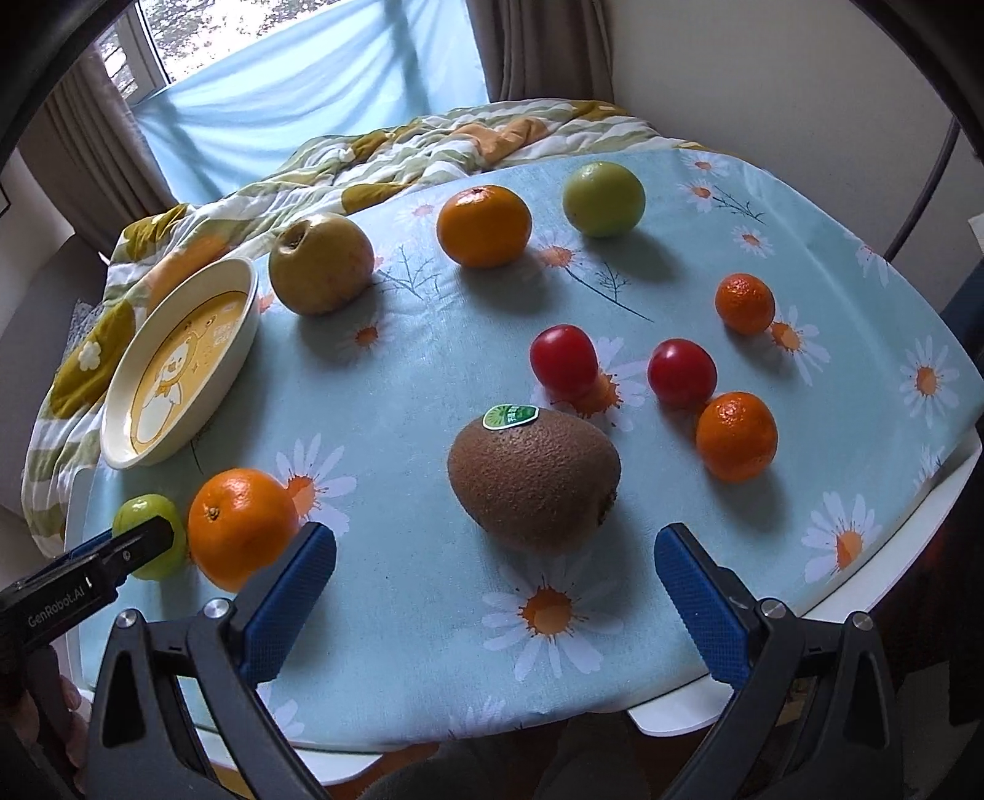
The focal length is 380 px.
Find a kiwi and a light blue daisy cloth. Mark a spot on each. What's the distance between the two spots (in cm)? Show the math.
Kiwi: pixel (538, 484), depth ≈ 11.6 cm
Light blue daisy cloth: pixel (435, 631), depth ≈ 13.4 cm
Gap in the image plane ≈ 7.5 cm
Depth gap = 13.4 − 11.6 = 1.8 cm
Straight-line distance = √(gap in the image plane² + depth gap²) = √(7.5² + 1.8²) = 7.7 cm
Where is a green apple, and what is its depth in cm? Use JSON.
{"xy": [603, 196], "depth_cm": 19.5}
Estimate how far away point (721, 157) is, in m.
0.271
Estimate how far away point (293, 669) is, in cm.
12.8
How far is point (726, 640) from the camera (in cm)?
6.3
